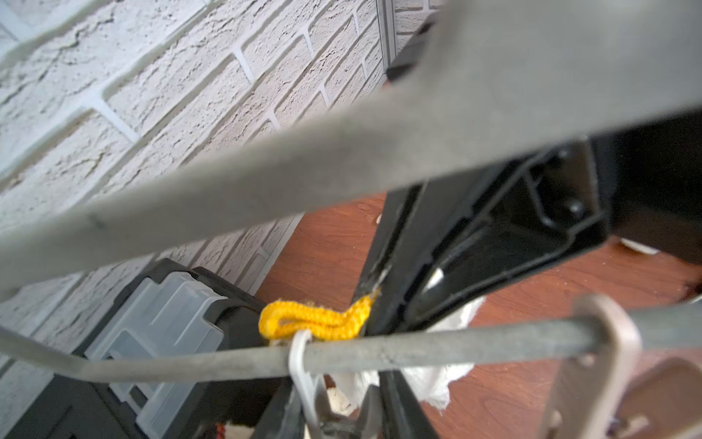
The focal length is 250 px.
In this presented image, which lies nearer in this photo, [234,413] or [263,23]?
[234,413]

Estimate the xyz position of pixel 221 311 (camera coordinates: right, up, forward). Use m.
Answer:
(-0.114, -0.072, 0.226)

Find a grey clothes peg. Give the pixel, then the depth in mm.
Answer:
(372,416), 77 mm

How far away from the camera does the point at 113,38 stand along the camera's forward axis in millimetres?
232

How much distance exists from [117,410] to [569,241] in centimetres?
32.2

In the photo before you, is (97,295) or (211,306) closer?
(211,306)

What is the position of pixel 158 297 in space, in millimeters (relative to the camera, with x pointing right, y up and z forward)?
(-192, -68, 253)

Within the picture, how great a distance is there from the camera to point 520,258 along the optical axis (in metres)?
0.080

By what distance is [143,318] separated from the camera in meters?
0.244

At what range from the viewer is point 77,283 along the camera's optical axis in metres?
0.256

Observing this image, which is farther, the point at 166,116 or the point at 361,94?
the point at 361,94

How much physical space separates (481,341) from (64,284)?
36.8cm

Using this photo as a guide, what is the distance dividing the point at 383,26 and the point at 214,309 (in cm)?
68.9

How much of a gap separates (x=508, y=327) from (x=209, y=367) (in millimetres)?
91

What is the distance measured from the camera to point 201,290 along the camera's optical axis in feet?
0.812

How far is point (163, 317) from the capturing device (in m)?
0.239

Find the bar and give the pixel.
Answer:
(418, 353)

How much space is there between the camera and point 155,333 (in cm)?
23.2

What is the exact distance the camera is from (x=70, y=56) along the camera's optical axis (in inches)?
8.36
